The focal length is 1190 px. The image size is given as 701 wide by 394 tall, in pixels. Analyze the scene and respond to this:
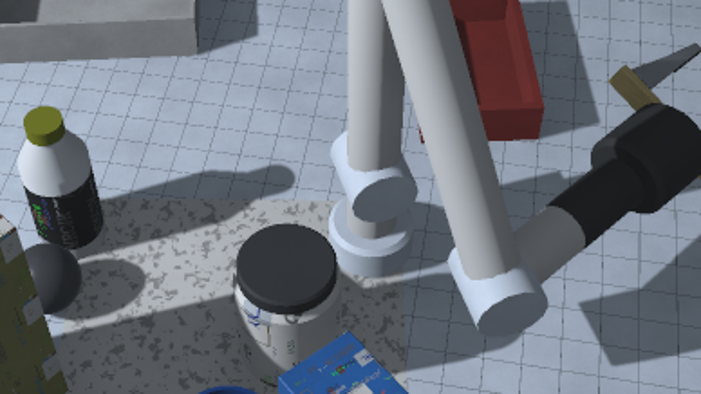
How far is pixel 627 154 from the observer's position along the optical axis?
2.938 ft

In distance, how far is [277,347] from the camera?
2.799 ft

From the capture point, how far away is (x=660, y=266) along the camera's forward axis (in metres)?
0.982

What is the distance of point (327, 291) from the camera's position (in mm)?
830

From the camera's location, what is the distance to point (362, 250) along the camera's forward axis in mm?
944

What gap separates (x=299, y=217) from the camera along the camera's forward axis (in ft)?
3.302
